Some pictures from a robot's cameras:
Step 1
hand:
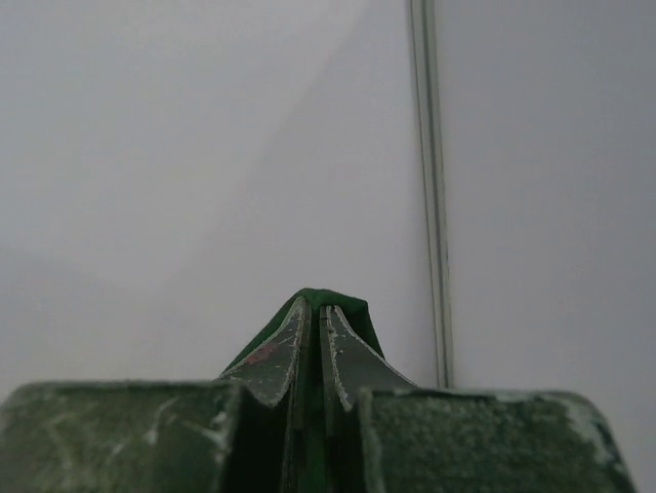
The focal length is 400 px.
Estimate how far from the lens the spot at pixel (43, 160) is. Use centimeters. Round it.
Around 66 centimetres
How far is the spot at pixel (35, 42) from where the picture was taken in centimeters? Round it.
Around 61 centimetres
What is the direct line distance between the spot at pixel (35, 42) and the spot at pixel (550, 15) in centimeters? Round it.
Around 72 centimetres
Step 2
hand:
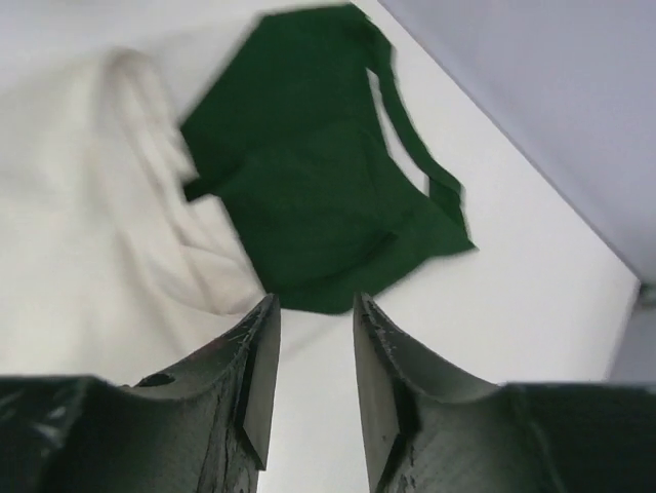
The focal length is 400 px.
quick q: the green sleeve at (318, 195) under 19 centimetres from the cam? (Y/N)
N
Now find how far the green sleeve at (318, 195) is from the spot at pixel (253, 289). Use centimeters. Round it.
Around 10 centimetres
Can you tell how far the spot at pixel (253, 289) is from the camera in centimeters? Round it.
Around 28 centimetres
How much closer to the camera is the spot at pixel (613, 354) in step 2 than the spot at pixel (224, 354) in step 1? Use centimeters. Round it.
41 centimetres
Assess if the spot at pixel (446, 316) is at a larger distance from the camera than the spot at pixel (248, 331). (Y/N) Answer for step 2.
Y
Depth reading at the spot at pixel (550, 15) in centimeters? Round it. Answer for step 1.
Around 46 centimetres
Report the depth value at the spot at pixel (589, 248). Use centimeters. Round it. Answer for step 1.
Around 47 centimetres
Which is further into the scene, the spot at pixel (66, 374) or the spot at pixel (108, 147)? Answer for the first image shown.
The spot at pixel (66, 374)
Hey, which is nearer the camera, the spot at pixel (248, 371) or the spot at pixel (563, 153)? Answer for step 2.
The spot at pixel (248, 371)
